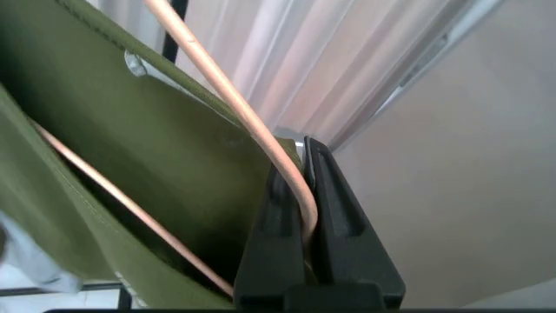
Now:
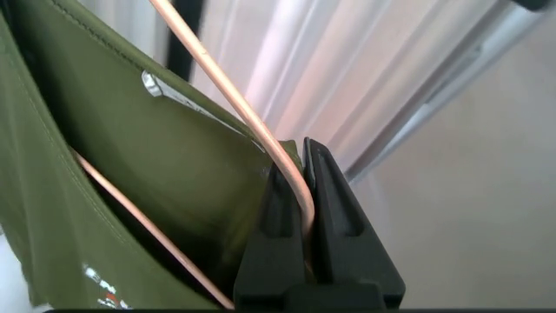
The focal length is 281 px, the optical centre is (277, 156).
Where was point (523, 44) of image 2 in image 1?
[478, 34]
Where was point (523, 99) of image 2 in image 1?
[475, 79]
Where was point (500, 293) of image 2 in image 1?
[448, 245]
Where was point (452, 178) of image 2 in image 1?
[417, 150]
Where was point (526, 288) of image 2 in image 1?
[466, 237]
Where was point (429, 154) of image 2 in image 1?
[400, 131]
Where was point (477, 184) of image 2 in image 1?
[436, 154]
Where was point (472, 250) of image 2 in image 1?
[428, 211]
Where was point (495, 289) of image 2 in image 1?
[444, 242]
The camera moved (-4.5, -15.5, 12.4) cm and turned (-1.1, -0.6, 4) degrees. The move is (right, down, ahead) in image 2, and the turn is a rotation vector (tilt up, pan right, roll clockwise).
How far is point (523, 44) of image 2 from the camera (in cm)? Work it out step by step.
Same point in image 1: (478, 34)
Lens distortion: small
With the camera's turn undone = (478, 34) rotated by (1.1, 0.6, -4) degrees = (475, 12)
Shift in x = 475 - 523 = -48 px
Pixels from centre = 475 - 277 = 198 px
Depth = (focal length * move right - pixels from centre * move ahead) / shift = (281 * (-4.5) - 198 * 12.4) / (-48) = (-1264.5 - 2455.2) / (-48) = -3719.7 / (-48) = 77.5 cm
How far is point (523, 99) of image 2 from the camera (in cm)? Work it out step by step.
Same point in image 1: (475, 79)
Lens distortion: small
With the camera's turn undone = (475, 79) rotated by (1.1, 0.6, -4) degrees = (474, 59)
Shift in x = 474 - 523 = -49 px
Pixels from centre = 474 - 277 = 197 px
Depth = (focal length * move right - pixels from centre * move ahead) / shift = (281 * (-4.5) - 197 * 12.4) / (-49) = (-1264.5 - 2442.8) / (-49) = -3707.3 / (-49) = 75.7 cm
